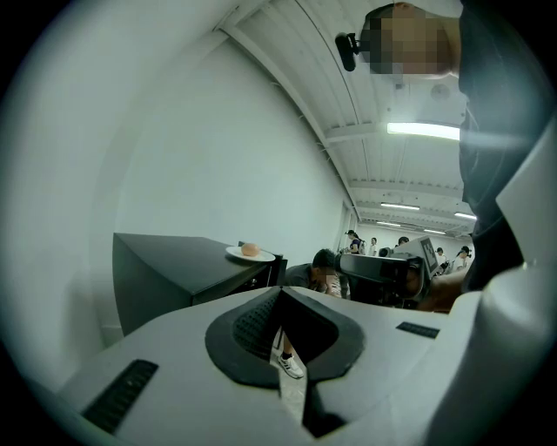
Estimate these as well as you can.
Distance of point (344, 199) from the lens? About 3.20 m.
Find the distance between point (239, 164) and the camera. About 1.03 m.
Guess how far point (271, 216) is from the lens. About 1.38 m.
What is the distance between the camera and point (257, 224)? About 1.24 m.
